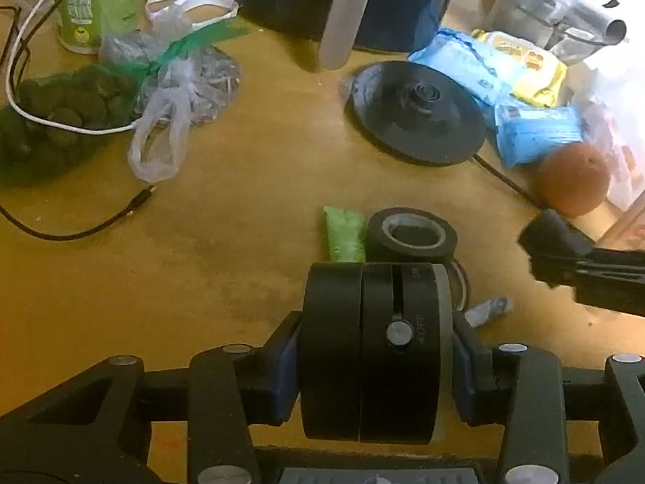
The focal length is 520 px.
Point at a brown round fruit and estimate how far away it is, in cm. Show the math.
Position in the image: (573, 176)
Endpoints: (557, 149), (588, 212)
Apparent size = √((588 - 557)² + (212 - 149)²) = 70 px
Actual size ≈ 7.4 cm
Distance = focal length · actual size / apparent size = 520 · 7.4 / 70 = 55.0 cm
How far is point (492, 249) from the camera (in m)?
0.482
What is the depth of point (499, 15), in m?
0.655
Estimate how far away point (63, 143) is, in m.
0.363
